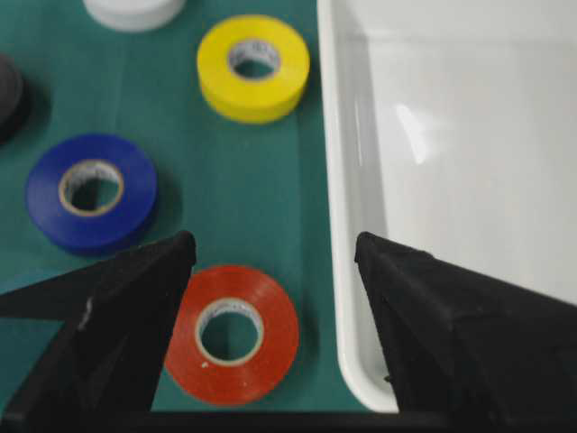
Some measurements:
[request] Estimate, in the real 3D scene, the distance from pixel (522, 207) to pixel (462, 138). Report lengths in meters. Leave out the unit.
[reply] 0.059
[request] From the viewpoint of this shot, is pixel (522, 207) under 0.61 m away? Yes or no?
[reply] Yes
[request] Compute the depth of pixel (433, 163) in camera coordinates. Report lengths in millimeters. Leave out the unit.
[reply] 380
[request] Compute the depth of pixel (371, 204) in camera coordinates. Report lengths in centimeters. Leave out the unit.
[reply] 36.5
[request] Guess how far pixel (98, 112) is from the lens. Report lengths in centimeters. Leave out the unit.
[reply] 38.1
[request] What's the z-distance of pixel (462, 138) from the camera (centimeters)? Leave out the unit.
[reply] 38.9
